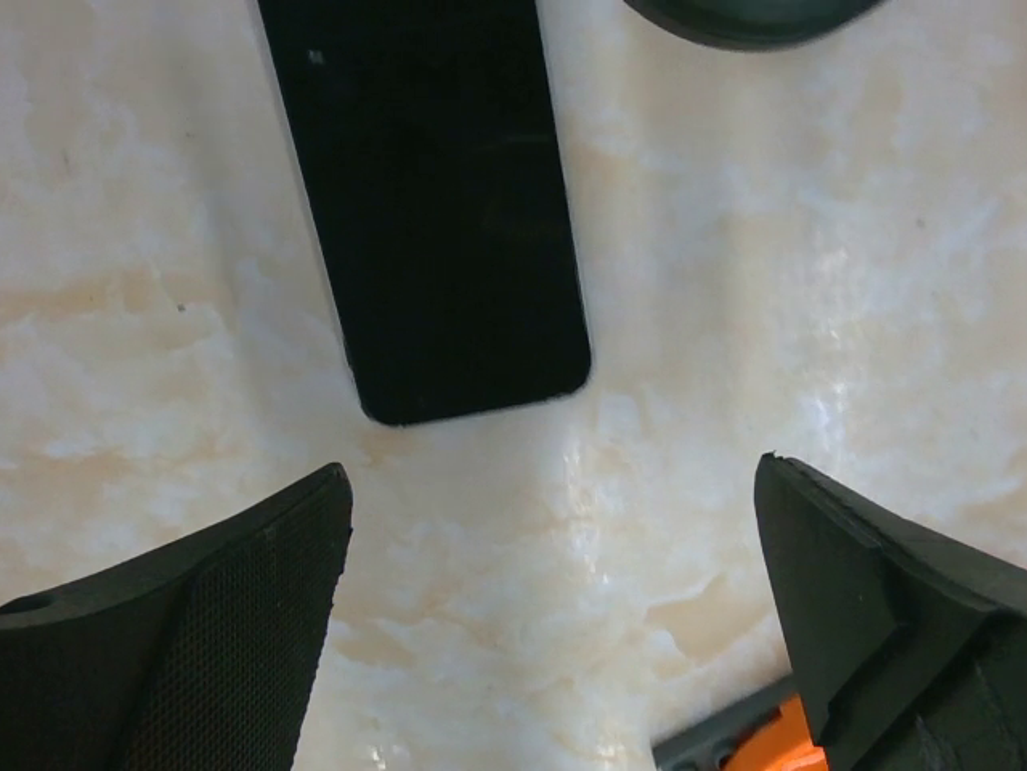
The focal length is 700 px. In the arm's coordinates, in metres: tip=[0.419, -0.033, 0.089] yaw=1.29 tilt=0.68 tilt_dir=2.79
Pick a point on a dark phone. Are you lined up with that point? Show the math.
Dark phone: pixel (416, 87)
Spot straight below the gripper: (549, 407)
Error right in the picture ≈ -0.036 m
Error up in the picture ≈ 0.089 m
Picture right, in the arm's axes = (cos(yaw), sin(yaw)) = (cos(1.29), sin(1.29)) = (0.277, 0.961)
Picture up, in the arm's axes = (-sin(yaw), cos(yaw)) = (-0.961, 0.277)
Move = error right · picture right + error up · picture up = -0.036 · (0.277, 0.961) + 0.089 · (-0.961, 0.277) = (-0.096, -0.010) m
Goal = tip + move = (0.419, -0.033) + (-0.096, -0.010) = (0.323, -0.043) m
Distance to move = √((-0.096)² + (-0.010)²) = 0.097 m
Lined up (within 0.02 m)? 0.097 ≥ 0.02, so no
